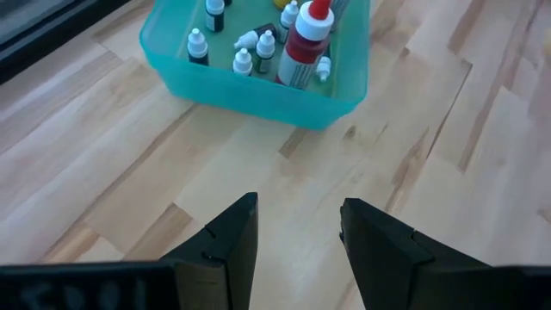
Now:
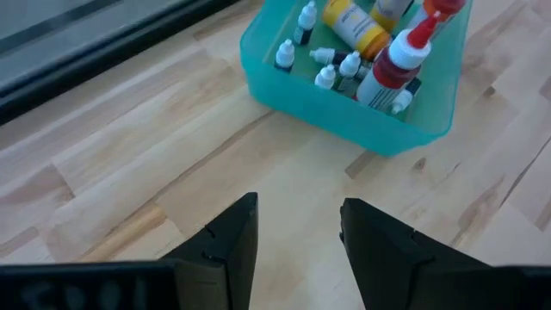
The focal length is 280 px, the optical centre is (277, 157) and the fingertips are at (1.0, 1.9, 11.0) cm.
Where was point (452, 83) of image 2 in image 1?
[364, 48]
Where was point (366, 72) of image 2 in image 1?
[282, 50]
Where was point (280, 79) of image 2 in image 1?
[196, 72]
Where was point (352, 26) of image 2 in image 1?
[263, 4]
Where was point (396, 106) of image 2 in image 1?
[323, 74]
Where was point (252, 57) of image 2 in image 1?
[160, 54]
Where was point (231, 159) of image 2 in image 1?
[159, 163]
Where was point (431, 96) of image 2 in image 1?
[348, 64]
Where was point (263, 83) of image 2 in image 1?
[179, 78]
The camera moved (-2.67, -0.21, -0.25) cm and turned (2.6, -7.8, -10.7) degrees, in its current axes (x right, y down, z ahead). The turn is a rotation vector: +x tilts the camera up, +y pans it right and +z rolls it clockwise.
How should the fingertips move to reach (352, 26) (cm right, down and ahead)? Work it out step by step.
Match in image 1: (263, 4)
Lens distortion: small
Corrected for the turn = (263, 4) rotated by (-2.6, 7.8, 10.7) degrees = (328, 22)
Shift in x = 328 - 352 = -24 px
Pixels from centre = 328 - 277 = 51 px
Depth = (focal length * move right - pixels from centre * move ahead) / shift = (280 * (-2.67) - 51 * (-0.25)) / (-24) = (-747.6 - (-12.75)) / (-24) = -734.85 / (-24) = 30.6 cm
Right of the camera: about 8.2 cm
Down from the camera: about -14.5 cm
From the fingertips = (right, down, depth) - fingertips = (8.2, -14.5, 30.6) - (1.0, 1.9, 11.0) = (7.2, -16.4, 19.6) cm
Between the fingers? no
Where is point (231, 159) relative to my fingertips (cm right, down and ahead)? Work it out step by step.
Match in image 1: (159, 163)
Lens distortion: small
Corrected for the turn = (159, 163) rotated by (-2.6, 7.8, 10.7) degrees = (201, 158)
Shift in x = 201 - 231 = -30 px
Pixels from centre = 201 - 277 = -76 px
Depth = (focal length * move right - pixels from centre * move ahead) / shift = (280 * (-2.67) - (-76) * (-0.25)) / (-30) = (-747.6 - 19) / (-30) = -766.6 / (-30) = 25.6 cm
Right of the camera = (x - centre x) * depth / focal length = (231 - 277) * 25.6 / 280 = -4.2 cm
Down from the camera = (y - centre y) * depth / focal length = (159 - 157) * 25.6 / 280 = 0.2 cm
From the fingertips = (right, down, depth) - fingertips = (-4.2, 0.2, 25.6) - (1.0, 1.9, 11.0) = (-5.2, -1.7, 14.6) cm
Between the fingers? no
